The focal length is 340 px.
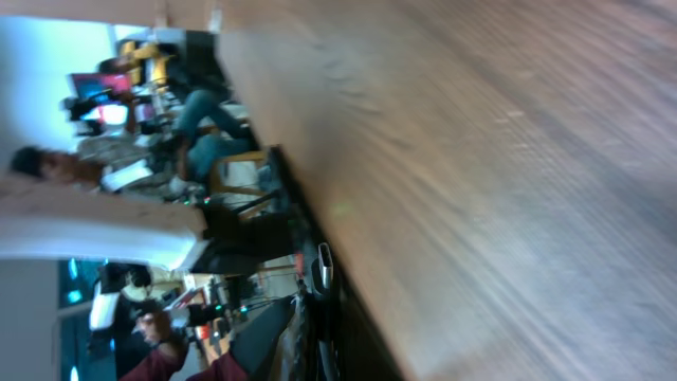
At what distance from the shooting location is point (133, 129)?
2.26m

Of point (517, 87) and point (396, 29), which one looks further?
point (396, 29)

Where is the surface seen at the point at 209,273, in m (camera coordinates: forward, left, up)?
(0.401, 0.147, -0.099)

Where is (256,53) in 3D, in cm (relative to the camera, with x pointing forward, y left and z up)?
(57.6, 13.3, 22.9)

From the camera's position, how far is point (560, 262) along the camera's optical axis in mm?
199

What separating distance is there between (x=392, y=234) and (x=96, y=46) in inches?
167.93

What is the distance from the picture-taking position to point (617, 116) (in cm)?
16.3

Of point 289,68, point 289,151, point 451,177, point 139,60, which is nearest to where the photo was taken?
point 451,177

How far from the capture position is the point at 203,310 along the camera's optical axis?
1.40m

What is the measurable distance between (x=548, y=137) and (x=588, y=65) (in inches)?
1.58

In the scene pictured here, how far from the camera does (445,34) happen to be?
239 mm

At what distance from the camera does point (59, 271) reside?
10.300 feet

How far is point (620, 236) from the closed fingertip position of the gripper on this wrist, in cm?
16.2

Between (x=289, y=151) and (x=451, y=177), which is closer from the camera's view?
(x=451, y=177)

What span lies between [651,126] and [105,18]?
844 mm

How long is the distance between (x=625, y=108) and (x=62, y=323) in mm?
3911

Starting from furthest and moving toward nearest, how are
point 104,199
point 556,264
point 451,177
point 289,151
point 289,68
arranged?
point 289,151, point 289,68, point 104,199, point 451,177, point 556,264

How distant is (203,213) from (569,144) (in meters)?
0.35

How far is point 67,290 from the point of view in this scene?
3.07m

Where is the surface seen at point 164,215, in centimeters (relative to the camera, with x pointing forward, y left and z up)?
(36.0, 18.0, -2.8)

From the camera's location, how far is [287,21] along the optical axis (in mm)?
452

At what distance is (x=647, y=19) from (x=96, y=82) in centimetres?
313.6

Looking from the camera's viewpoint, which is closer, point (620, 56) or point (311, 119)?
point (620, 56)

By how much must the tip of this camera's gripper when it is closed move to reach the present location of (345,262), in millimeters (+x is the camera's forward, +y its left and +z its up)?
(337, -13, -58)

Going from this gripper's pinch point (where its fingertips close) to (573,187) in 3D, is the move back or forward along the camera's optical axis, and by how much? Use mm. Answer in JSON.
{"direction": "forward", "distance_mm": 90}

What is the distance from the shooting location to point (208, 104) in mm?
2172

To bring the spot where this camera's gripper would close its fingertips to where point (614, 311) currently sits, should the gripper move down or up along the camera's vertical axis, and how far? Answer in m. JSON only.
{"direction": "down", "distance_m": 0.030}
